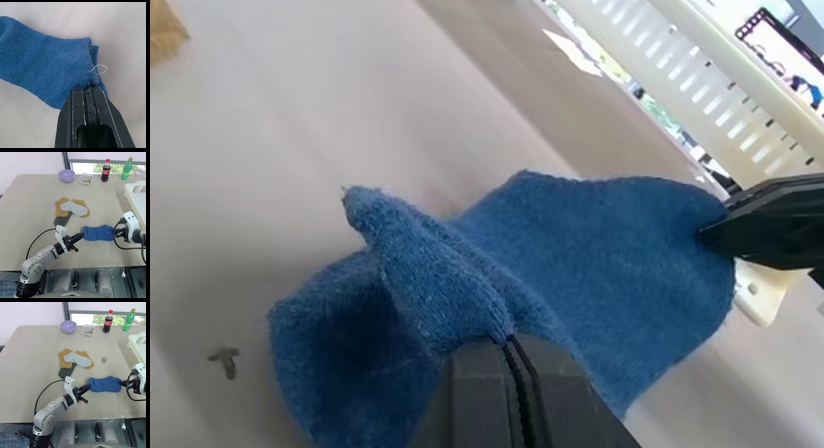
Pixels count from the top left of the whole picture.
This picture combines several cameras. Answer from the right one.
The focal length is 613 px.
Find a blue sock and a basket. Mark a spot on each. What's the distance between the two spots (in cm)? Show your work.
Blue sock: at (569, 276), depth ≈ 19.2 cm
Basket: at (679, 60), depth ≈ 32.8 cm
Gap across the image ≈ 15.4 cm
Depth gap = 32.8 − 19.2 = 13.6 cm
Straight-line distance = √(gap across the image² + depth gap²) = √(15.4² + 13.6²) = 20.5 cm
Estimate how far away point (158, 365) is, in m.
0.12
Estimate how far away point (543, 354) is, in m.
0.09
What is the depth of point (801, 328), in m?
0.44
